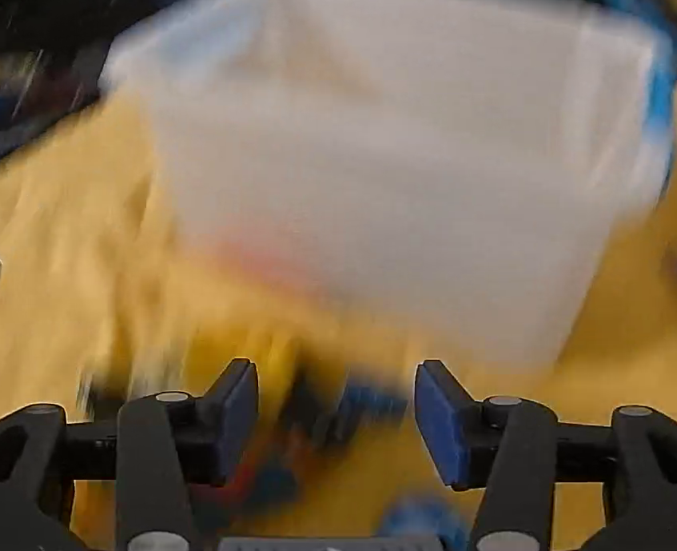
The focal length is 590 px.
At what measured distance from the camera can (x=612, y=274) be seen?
1.121ft

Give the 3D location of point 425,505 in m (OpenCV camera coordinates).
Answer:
(0.036, 0.096, 0.233)

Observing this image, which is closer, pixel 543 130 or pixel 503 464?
pixel 503 464

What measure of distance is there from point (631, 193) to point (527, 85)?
175 mm

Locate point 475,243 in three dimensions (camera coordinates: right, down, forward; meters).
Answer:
(0.057, -0.013, 0.244)

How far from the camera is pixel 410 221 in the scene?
0.253 meters

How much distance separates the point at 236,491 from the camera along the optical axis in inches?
9.13

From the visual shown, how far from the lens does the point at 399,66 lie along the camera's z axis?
14.73 inches

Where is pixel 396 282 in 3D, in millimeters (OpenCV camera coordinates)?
(27, 4, 285)

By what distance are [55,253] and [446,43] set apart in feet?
0.931

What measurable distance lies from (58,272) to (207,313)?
0.108 m

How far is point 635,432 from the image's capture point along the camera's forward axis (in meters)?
0.081

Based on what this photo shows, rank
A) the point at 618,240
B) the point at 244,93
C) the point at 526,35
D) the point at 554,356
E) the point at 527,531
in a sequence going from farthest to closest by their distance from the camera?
the point at 618,240, the point at 526,35, the point at 554,356, the point at 244,93, the point at 527,531

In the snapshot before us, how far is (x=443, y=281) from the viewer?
26.9cm

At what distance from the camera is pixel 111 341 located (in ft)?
0.983

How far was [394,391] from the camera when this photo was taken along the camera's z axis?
0.876 ft

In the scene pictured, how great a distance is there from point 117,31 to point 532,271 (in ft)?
3.390

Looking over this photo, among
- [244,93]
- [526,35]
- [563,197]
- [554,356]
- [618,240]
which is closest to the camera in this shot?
[563,197]

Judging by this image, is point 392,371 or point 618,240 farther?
point 618,240

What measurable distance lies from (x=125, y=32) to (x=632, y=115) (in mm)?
999

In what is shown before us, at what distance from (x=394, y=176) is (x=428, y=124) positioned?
168 mm

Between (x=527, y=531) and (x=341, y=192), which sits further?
(x=341, y=192)

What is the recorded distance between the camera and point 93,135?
45.7 cm
